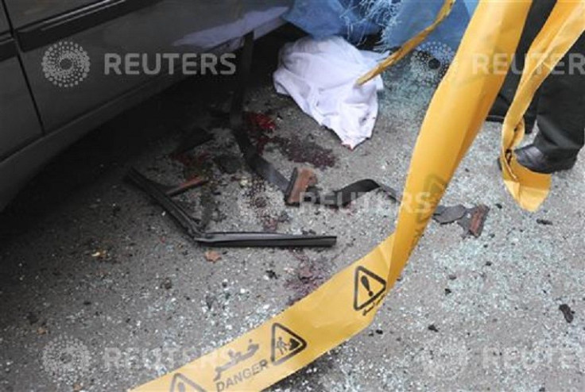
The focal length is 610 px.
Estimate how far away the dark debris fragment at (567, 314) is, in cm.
206.1
